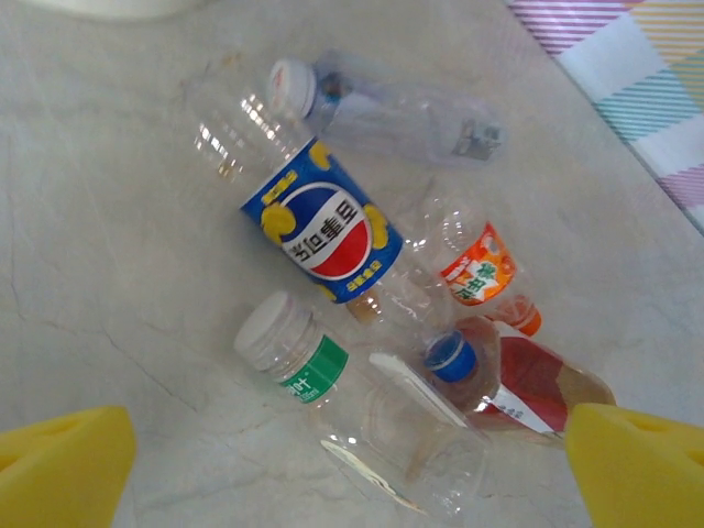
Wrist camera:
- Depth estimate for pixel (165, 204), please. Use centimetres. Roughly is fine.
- Approximately 23 centimetres.
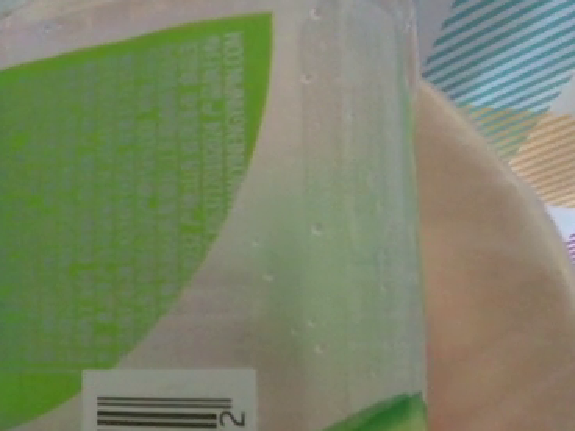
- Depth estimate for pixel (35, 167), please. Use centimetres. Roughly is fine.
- Approximately 7 centimetres.
